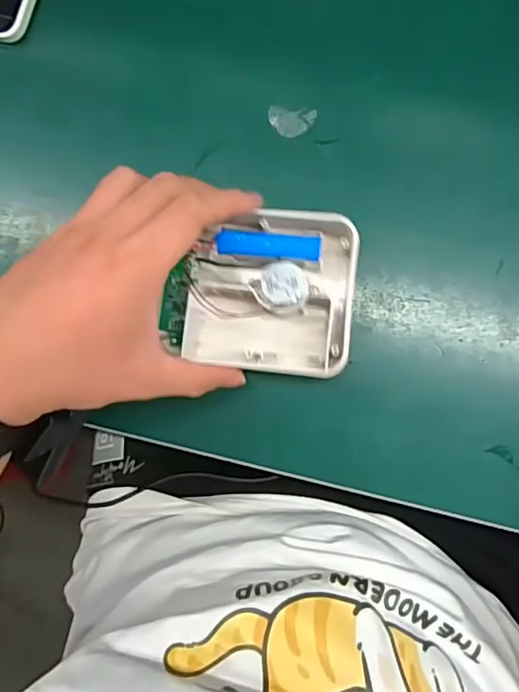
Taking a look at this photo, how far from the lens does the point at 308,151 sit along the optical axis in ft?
1.192

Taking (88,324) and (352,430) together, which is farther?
(352,430)

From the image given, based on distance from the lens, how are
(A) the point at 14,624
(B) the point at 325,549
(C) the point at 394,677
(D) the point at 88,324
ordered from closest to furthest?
(D) the point at 88,324
(C) the point at 394,677
(B) the point at 325,549
(A) the point at 14,624

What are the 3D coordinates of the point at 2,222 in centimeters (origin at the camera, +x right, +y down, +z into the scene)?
(-18.1, -8.9, 38.8)

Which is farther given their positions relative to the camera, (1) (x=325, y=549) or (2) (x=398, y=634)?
(1) (x=325, y=549)

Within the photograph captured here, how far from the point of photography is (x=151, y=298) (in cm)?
28.9

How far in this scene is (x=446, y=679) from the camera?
359mm

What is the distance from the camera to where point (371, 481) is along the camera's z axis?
1.254 ft

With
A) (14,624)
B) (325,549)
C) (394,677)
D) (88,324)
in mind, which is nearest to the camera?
(88,324)

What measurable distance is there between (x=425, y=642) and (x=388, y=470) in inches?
4.33

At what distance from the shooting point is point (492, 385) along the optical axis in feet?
1.144

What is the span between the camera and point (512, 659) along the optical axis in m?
0.420

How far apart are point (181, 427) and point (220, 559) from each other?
0.129 meters

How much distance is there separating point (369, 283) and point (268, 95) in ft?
0.510

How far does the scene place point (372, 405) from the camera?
372 mm

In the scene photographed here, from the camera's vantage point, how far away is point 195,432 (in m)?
0.370

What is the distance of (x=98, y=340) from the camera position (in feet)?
0.929

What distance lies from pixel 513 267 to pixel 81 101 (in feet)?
1.093

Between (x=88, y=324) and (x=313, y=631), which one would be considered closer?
(x=88, y=324)

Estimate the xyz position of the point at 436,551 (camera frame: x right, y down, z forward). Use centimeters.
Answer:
(14.2, 16.1, 43.5)

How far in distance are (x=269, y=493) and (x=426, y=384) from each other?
179 millimetres

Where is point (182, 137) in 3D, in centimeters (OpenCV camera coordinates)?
(-5.5, -15.2, 37.4)

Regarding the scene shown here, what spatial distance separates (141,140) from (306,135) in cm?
11.9
